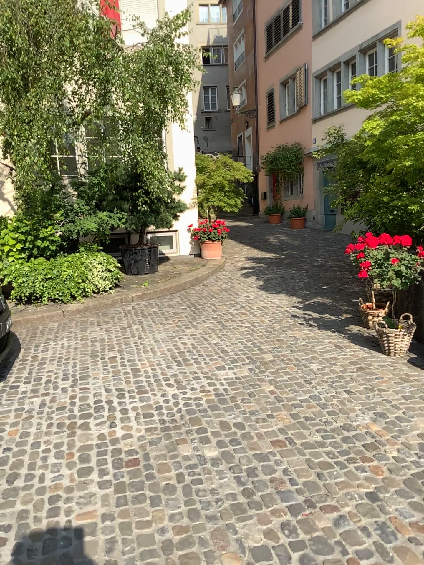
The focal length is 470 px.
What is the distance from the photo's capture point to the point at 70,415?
3.31 m

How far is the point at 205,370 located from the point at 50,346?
1.86 metres

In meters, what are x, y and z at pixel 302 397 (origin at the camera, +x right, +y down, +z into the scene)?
(0.67, 0.87, 3.51)

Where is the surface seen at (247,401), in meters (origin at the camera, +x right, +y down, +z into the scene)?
(0.25, 0.89, 3.47)

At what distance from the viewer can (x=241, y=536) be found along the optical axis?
2.11m

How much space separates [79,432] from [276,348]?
7.10 ft

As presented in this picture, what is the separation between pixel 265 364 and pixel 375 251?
146cm

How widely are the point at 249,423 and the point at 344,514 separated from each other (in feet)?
3.26

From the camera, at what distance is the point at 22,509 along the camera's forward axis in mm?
2328

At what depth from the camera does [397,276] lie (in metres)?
4.48

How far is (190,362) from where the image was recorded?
4.34 m

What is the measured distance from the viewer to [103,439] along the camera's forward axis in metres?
2.97

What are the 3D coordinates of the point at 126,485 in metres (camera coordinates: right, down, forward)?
(-0.46, 1.09, 2.49)

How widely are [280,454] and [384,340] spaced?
207 cm

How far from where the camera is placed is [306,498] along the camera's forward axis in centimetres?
234

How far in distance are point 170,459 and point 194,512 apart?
491 millimetres

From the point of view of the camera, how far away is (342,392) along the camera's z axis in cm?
355

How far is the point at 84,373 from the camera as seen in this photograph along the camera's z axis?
4125 mm
